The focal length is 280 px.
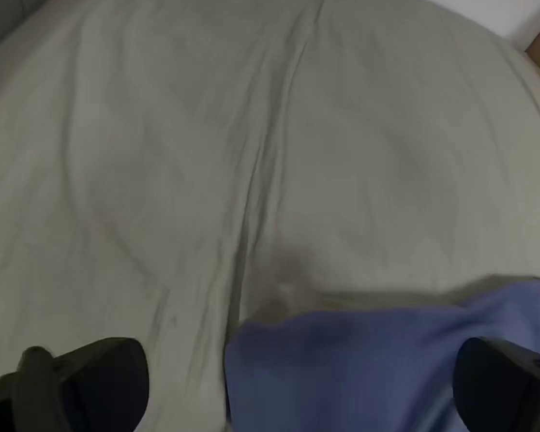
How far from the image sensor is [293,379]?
0.140m

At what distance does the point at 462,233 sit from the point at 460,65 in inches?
13.66

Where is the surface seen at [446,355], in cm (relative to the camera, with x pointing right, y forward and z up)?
(12.2, 15.1, -10.1)

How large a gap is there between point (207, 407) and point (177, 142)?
0.189 m

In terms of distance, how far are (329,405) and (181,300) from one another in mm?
109

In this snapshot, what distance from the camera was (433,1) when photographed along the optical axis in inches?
20.64

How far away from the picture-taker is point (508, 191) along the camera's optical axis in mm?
230

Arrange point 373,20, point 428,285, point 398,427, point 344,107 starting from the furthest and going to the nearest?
1. point 373,20
2. point 344,107
3. point 428,285
4. point 398,427

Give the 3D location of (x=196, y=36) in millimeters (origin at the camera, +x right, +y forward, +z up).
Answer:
(-94, 283, 216)

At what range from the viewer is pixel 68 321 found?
0.469ft

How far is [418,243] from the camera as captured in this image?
0.626ft

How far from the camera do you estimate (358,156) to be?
221 millimetres

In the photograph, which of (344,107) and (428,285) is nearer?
(428,285)

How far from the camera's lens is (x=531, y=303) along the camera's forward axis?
0.171 meters

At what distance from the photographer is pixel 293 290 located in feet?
0.551

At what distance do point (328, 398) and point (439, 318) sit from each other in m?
0.097

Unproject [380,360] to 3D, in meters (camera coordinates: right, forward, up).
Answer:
(0.067, 0.146, -0.091)

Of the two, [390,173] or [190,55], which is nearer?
[390,173]

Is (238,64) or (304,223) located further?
(238,64)

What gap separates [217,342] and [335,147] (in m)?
0.174

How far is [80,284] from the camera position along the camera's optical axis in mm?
155

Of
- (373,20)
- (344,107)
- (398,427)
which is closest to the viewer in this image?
(398,427)

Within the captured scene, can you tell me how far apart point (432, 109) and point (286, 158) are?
20.1cm
